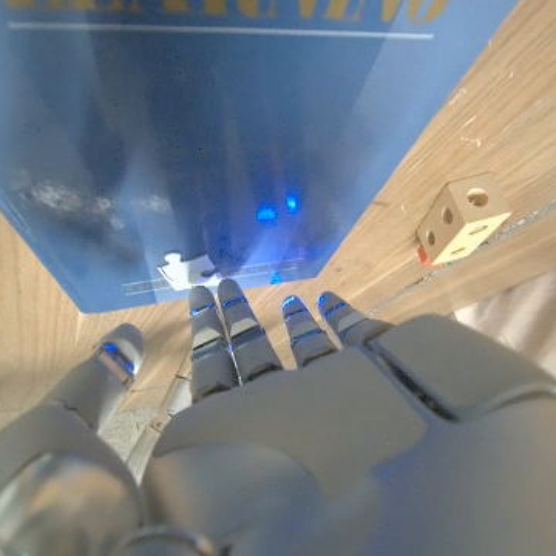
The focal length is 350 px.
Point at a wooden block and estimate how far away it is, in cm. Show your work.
Location: (470, 210)
Endpoints: (438, 198), (479, 242)
Size in the image = √((479 − 438)² + (242 − 198)²) = 60 px
Actual size ≈ 4.0 cm
Distance = focal length × actual size / size in the image = 350 × 4.0 / 60 = 23.3 cm
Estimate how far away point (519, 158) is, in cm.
21.7
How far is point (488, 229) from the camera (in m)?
0.228
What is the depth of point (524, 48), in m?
0.143
